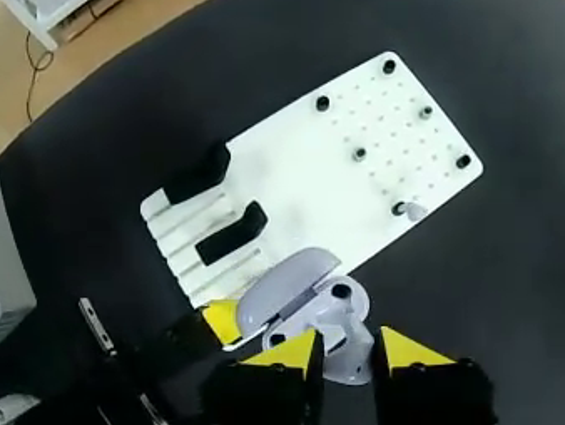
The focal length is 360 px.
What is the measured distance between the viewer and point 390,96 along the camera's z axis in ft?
1.052

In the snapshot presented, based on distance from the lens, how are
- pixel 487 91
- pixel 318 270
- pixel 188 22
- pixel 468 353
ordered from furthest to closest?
pixel 188 22 → pixel 487 91 → pixel 468 353 → pixel 318 270

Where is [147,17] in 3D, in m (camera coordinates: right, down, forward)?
(-0.622, -0.809, 1.279)

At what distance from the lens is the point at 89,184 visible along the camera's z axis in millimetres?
339

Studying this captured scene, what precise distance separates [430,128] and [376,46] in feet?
0.359

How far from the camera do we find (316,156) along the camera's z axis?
31.6cm

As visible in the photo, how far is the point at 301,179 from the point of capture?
0.313m

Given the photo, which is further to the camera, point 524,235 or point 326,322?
point 524,235

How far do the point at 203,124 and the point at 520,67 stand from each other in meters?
0.364

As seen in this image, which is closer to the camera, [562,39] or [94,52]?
[562,39]

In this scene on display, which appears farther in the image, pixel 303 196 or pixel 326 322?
pixel 303 196

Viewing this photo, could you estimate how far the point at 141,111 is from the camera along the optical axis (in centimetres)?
34.7

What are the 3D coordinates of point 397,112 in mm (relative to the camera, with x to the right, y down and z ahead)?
(107, -96, 317)

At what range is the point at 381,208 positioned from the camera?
0.993 feet

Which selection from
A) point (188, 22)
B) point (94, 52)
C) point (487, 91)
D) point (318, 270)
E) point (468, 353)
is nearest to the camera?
point (318, 270)

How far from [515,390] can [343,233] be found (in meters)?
0.244

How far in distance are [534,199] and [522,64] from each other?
0.563 ft

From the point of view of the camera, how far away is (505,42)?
0.329 metres

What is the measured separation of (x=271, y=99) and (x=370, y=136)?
4.05 inches

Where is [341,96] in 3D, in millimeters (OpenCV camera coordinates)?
(54, -112, 325)

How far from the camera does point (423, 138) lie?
0.311m

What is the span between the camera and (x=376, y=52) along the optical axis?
0.336m

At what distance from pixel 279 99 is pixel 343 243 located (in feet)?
0.497
